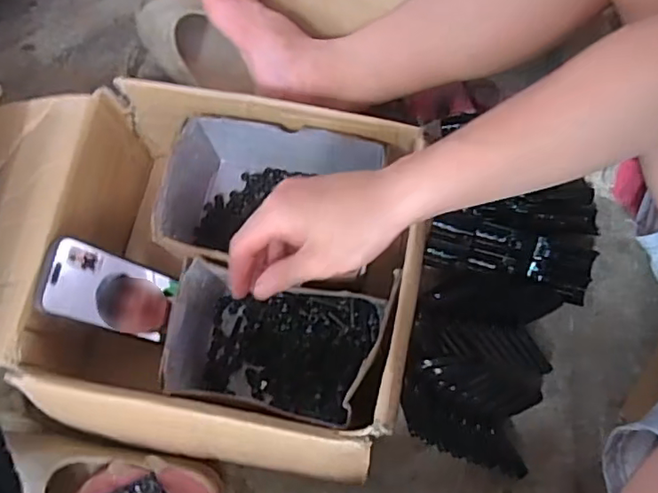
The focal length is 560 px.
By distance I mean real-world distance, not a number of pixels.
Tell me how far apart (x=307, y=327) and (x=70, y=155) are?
0.282 m

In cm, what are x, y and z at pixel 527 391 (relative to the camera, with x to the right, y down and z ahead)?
(19.8, 14.5, 55.5)

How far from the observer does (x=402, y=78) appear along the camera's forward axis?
1.894ft

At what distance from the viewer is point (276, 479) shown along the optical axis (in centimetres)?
56.3

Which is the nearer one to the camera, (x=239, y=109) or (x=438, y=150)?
(x=438, y=150)

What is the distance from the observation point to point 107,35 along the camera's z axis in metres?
0.761

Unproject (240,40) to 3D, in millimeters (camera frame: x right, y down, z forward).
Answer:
(-96, -224, 620)

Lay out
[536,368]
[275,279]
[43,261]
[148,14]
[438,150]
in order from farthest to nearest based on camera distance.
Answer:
1. [148,14]
2. [536,368]
3. [43,261]
4. [275,279]
5. [438,150]

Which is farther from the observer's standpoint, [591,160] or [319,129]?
[319,129]

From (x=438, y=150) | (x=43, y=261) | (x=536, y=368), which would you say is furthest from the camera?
(x=536, y=368)

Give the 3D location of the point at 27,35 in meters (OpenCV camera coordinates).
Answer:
(-0.397, -0.280, 0.770)

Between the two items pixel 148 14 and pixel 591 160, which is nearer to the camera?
pixel 591 160

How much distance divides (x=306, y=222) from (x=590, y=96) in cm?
20.4

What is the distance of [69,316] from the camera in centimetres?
51.5

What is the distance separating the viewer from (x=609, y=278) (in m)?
0.608

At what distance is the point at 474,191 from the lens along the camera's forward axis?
38.6cm

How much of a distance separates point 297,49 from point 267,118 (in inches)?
3.28

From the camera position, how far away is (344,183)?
0.393 m

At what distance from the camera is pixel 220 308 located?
2.016ft

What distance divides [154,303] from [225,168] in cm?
17.7

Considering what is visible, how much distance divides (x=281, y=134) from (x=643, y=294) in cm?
42.6

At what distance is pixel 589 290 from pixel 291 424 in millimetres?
361

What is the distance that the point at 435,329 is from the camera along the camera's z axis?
0.560 meters
